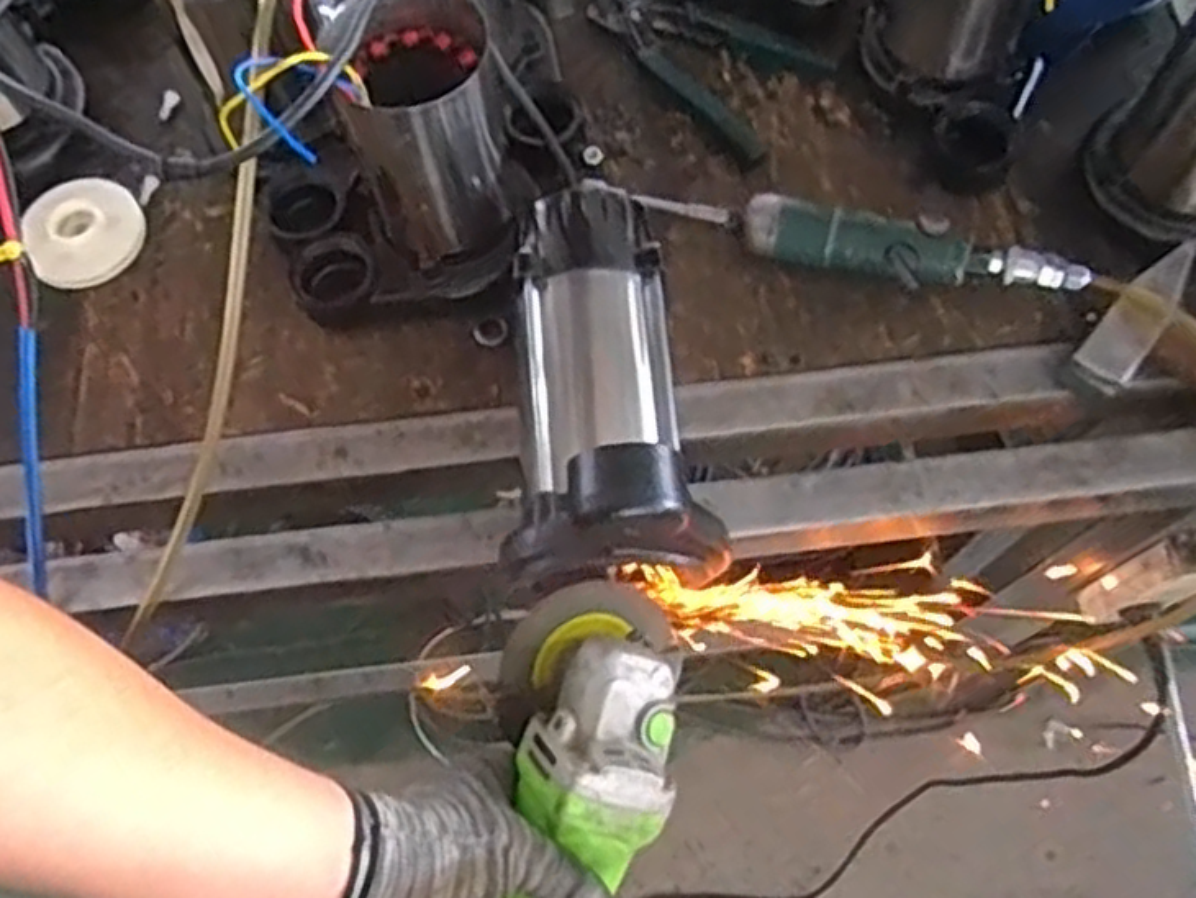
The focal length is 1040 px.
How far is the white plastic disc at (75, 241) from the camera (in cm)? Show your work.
Edges: (21, 234), (147, 234)
True span parallel to the image plane: about 8.6 cm
Span in pixels = 147 - 21 = 126 px
Distance = focal length * true span / span in pixels = 1040 * 8.6 / 126 = 71.0 cm
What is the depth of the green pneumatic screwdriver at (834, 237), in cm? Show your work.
Edges: (626, 195), (1080, 288)
True span parallel to the image plane: about 29.9 cm
Span in pixels = sqrt((1080 - 626)^2 + (288 - 195)^2) = 463 px
Distance = focal length * true span / span in pixels = 1040 * 29.9 / 463 = 67.2 cm
